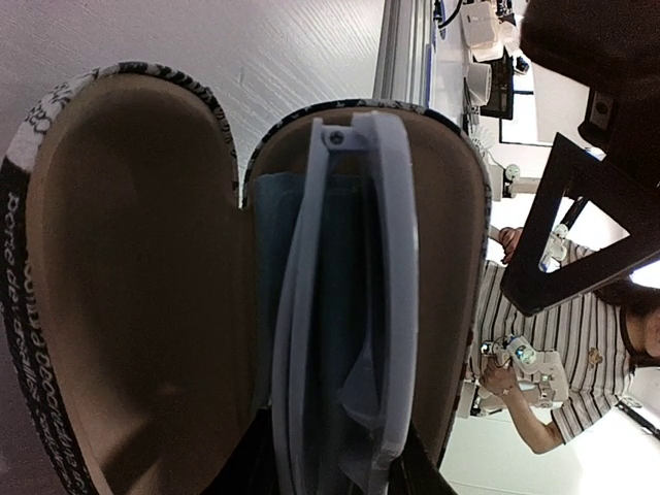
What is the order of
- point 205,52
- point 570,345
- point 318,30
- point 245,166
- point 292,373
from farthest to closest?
point 570,345, point 318,30, point 245,166, point 205,52, point 292,373

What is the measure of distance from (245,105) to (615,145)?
144 mm

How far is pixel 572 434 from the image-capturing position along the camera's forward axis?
66.9 cm

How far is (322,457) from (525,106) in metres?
5.072

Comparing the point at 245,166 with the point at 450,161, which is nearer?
the point at 450,161

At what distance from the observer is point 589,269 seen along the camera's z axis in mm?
92

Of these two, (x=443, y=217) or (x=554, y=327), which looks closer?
(x=443, y=217)

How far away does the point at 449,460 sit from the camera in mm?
1353

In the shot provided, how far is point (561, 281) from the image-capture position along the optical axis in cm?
9.4

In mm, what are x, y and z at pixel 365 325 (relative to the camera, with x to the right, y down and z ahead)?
(9, 16, 65)

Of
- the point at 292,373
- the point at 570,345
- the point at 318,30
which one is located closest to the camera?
the point at 292,373

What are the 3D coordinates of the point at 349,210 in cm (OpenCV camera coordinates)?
(0.5, -0.5, 6.1)

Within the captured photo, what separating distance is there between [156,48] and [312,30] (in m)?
0.085

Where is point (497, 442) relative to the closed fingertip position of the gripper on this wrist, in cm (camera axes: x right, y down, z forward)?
(81.6, 87.4, 120.2)

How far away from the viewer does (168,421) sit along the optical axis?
0.080 meters

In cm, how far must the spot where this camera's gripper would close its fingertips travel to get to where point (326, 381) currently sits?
3.8

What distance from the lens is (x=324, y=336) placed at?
0.212 ft

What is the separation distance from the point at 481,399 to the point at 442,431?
950 mm

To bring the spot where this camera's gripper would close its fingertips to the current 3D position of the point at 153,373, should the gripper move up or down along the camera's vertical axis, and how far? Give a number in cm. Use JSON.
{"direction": "up", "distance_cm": 2.0}

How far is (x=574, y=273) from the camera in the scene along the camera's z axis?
0.093 metres

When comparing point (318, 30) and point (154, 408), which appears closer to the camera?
point (154, 408)

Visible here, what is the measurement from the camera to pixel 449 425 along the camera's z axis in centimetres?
8.1

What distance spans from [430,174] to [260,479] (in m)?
0.076

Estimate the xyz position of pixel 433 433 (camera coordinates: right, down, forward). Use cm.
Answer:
(3.1, 5.2, 8.2)

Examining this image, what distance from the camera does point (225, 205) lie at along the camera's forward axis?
0.278 feet

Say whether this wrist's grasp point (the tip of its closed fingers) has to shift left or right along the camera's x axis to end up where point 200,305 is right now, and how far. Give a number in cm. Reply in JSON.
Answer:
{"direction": "left", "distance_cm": 3.0}
